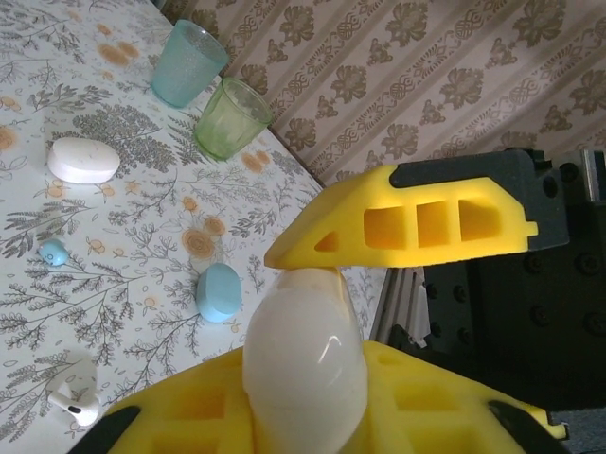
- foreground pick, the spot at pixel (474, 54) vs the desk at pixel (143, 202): The desk at pixel (143, 202).
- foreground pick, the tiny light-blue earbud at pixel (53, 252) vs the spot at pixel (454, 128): The tiny light-blue earbud at pixel (53, 252).
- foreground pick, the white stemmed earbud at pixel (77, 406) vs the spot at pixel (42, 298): The white stemmed earbud at pixel (77, 406).
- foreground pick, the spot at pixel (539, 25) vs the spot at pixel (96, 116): The spot at pixel (96, 116).
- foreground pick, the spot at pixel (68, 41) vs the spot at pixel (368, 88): The spot at pixel (68, 41).
